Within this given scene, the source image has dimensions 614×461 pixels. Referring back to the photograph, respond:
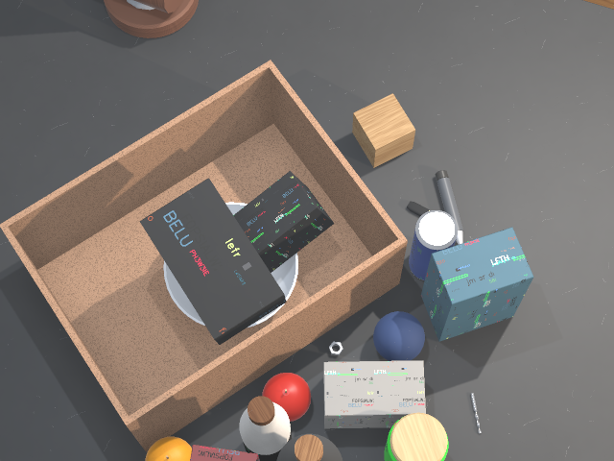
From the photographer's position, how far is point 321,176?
164.4 cm

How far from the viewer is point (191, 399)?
1.480 metres

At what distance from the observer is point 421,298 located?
64.17 inches

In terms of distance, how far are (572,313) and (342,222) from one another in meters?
0.330

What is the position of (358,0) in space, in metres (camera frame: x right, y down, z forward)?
(0.075, -0.338, 1.790)

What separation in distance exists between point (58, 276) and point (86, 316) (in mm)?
71

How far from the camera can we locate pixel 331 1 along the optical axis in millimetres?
1790

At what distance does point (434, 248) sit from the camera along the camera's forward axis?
151.5 cm

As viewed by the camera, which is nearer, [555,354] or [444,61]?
[555,354]

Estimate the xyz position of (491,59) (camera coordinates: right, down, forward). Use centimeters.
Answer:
(26.6, -24.7, 175.4)

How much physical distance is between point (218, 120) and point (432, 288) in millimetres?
356

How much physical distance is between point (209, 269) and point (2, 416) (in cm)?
36.6

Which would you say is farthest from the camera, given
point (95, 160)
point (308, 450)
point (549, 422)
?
point (95, 160)

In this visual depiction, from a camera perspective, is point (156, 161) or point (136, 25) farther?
point (136, 25)

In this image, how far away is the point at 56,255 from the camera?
164.6cm

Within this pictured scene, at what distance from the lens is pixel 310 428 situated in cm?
157.0

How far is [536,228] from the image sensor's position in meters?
1.663
